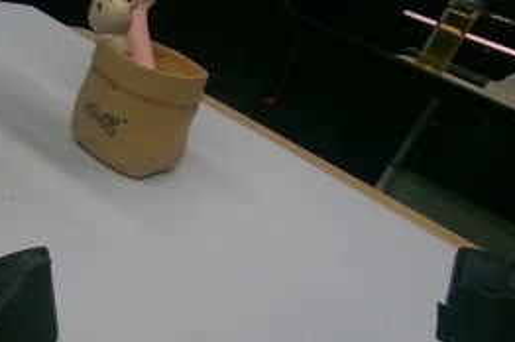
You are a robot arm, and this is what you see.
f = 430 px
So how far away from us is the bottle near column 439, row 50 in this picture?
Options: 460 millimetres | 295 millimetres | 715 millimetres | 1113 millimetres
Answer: 1113 millimetres
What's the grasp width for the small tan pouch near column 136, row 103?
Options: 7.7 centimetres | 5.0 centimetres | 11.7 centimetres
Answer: 7.7 centimetres
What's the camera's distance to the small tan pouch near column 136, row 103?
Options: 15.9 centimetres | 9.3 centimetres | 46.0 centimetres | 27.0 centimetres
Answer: 27.0 centimetres
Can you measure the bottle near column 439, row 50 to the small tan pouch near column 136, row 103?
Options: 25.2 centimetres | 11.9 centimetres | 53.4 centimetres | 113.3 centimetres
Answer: 113.3 centimetres
